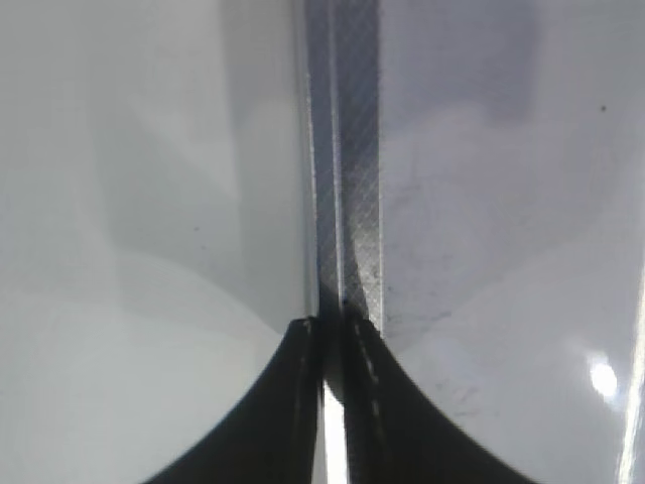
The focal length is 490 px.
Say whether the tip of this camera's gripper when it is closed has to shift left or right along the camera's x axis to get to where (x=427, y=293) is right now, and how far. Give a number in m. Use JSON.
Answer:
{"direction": "right", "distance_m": 0.024}

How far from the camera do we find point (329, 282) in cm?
12.1

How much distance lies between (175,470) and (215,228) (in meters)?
0.06

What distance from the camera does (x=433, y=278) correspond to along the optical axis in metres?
0.12

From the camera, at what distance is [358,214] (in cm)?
11.7

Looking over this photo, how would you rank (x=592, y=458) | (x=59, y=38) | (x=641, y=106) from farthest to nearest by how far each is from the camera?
(x=592, y=458), (x=641, y=106), (x=59, y=38)

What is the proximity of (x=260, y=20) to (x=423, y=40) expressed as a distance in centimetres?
3.5

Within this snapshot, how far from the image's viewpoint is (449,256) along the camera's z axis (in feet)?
0.40

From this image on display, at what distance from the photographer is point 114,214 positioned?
0.11 meters

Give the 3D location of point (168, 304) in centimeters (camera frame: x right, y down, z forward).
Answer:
(-3.6, 1.9, 11.7)

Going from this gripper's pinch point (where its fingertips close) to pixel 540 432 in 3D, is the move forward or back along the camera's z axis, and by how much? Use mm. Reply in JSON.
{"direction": "forward", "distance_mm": 21}

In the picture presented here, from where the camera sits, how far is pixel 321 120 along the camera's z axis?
11.1 centimetres

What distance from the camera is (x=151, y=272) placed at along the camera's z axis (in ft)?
0.38

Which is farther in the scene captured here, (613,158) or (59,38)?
(613,158)

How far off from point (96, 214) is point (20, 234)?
16mm

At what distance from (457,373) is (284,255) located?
5.6 cm

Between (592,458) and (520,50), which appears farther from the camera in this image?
(592,458)

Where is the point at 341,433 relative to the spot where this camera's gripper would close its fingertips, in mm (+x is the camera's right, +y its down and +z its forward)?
(2, 20, 13)

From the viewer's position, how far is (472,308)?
127 mm

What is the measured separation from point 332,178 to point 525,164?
4.7 centimetres

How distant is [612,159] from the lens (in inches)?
4.82

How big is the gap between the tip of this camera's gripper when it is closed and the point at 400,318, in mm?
21

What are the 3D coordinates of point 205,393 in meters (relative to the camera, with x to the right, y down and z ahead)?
(-0.030, 0.042, 0.125)

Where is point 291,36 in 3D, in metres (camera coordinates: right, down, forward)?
(-0.007, -0.040, 0.106)

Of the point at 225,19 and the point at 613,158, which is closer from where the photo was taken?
the point at 225,19

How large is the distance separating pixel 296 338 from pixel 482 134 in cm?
6.3

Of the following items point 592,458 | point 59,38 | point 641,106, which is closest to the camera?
point 59,38
